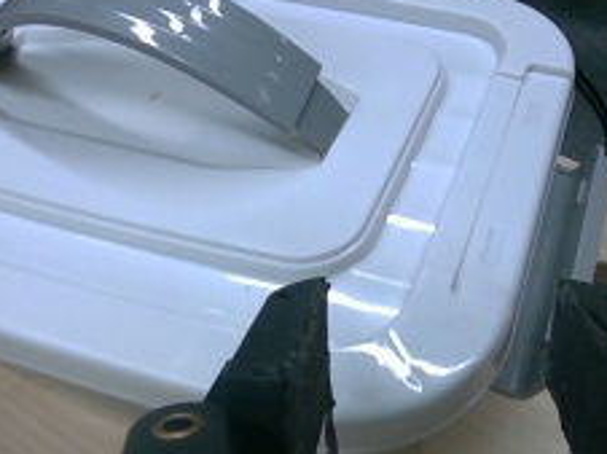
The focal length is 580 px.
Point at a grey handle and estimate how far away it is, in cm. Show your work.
Location: (132, 4)
Endpoints: (3, 4), (317, 76)
Apparent size = sqrt((317 - 3)**2 + (76 - 4)**2) = 322 px
True size ~ 8.5 cm
Distance = focal length * true size / apparent size = 580 * 8.5 / 322 = 15.3 cm
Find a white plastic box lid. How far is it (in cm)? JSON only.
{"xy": [73, 210], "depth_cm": 14.9}
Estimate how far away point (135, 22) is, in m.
0.142
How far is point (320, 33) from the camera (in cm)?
19.4
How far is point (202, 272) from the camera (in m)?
0.140
